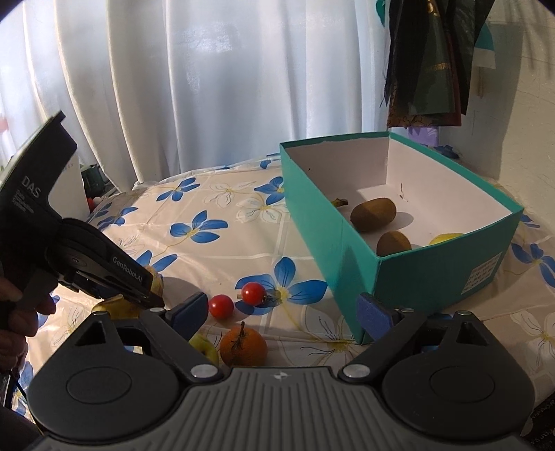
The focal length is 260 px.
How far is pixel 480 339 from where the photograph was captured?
6.2 centimetres

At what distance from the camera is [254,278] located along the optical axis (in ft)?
1.029

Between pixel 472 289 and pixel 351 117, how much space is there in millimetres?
542

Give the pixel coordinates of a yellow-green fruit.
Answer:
(205, 347)

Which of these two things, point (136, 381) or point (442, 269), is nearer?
point (136, 381)

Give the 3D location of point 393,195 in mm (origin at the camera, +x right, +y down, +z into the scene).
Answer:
(205, -69, 435)

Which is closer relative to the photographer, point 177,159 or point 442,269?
point 442,269

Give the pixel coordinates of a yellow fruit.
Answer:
[446, 239]

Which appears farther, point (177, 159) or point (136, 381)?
point (177, 159)

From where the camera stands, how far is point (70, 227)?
12.1 cm

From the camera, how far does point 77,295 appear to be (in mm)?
309

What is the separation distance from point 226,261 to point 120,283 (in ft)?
0.636

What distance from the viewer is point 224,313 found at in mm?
258

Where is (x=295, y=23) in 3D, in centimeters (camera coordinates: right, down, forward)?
(3.7, -51.1, 47.6)

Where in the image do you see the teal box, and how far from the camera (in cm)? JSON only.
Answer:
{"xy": [427, 278], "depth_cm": 18.1}

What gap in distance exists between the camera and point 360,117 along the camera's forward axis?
0.619 m

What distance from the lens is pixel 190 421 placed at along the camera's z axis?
38 mm

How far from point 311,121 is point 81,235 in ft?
2.063

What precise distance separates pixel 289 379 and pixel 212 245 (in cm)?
34.1

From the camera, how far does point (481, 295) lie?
9.17 inches
